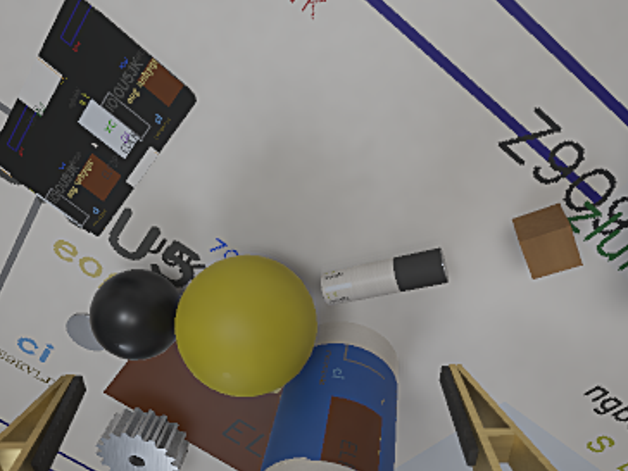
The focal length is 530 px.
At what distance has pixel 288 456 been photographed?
18.2 centimetres

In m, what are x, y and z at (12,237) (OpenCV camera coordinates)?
(-0.140, 0.001, 0.247)

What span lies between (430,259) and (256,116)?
0.279ft

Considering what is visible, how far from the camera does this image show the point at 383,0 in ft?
0.568

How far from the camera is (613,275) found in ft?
0.682

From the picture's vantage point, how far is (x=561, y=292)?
0.215 meters

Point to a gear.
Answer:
(144, 447)

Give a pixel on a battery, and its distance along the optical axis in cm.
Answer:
(385,276), 20.9 cm

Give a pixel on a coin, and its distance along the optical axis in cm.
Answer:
(81, 332), 26.9 cm

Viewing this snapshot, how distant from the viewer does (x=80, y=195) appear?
228 millimetres

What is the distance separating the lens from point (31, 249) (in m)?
0.249

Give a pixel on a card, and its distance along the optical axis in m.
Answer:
(90, 118), 0.209 m

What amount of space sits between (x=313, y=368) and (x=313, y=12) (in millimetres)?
134

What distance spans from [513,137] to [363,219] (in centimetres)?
6.2

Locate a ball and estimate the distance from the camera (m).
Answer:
[245, 325], 0.185 m

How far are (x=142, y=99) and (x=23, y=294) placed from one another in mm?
131

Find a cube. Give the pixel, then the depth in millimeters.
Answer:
(547, 242), 186 millimeters

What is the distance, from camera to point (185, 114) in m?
0.202

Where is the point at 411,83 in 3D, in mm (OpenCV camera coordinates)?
(33, -51, 184)

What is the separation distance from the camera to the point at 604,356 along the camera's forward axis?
0.228 meters
